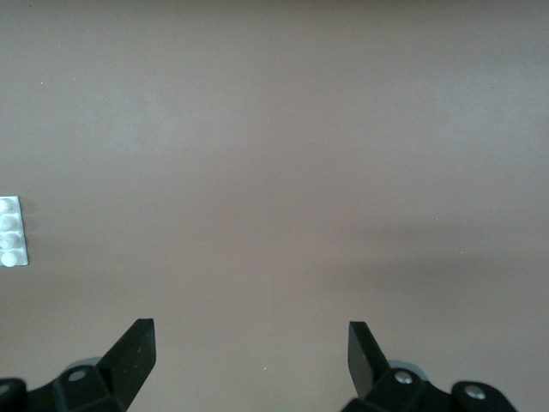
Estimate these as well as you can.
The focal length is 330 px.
**Question:** Please report the distance between the lens and the surface at <375, 76>. I need it in centimetres. Return JSON.
**Answer:** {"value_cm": 55.3}

**Question:** Depth of the surface at <485, 318> from the viewer (centimetres)? Return JSON.
**Answer:** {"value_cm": 61.6}

**Question:** How far does the surface at <276, 156> lie from the point of view of this shot (centimetres)? Return JSON.
**Answer:** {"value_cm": 57.5}

**Question:** From the camera, how far is the surface at <364, 302> (centimetres)? Return JSON.
**Answer:** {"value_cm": 61.4}

**Question:** Distance between the surface at <287, 126> and the surface at <375, 76> please
I need it in centimetres. Return JSON.
**Answer:** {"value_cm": 16.7}

